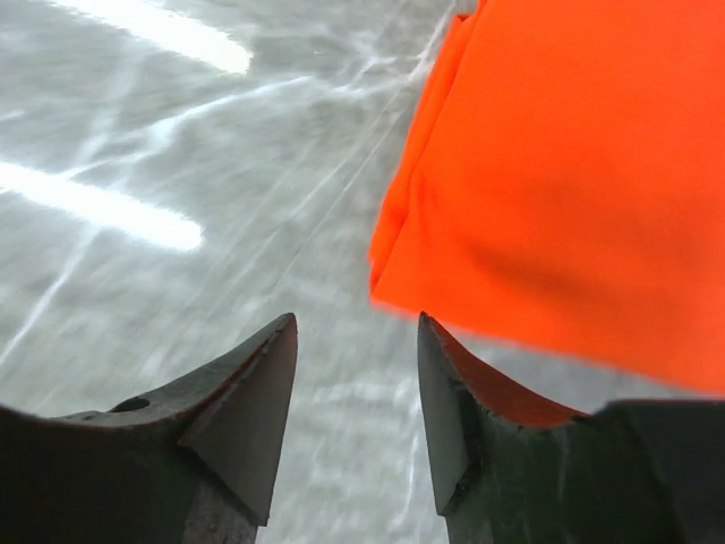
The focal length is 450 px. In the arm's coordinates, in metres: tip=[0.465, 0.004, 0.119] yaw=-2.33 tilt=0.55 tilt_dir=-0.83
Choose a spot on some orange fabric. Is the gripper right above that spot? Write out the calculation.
Orange fabric: at (552, 214)
Going straight down, the gripper lands at: (355, 241)
Error right in the image: about 0.100 m
Error up in the image: about 0.019 m
Image right, in the arm's axes = (cos(yaw), sin(yaw)) = (cos(-2.33), sin(-2.33)) = (-0.688, -0.725)
Image up, in the arm's axes = (-sin(yaw), cos(yaw)) = (0.725, -0.688)
Move = error right * image right + error up * image up = 0.100 * (-0.688, -0.725) + 0.019 * (0.725, -0.688) = (-0.055, -0.086) m
Goal = tip + move = (0.465, 0.004) + (-0.055, -0.086) = (0.410, -0.082) m
Distance to move = sqrt((-0.055)^2 + (-0.086)^2) = 0.102 m
Lined up (within 0.02 m)? 0.102 >= 0.02, so no
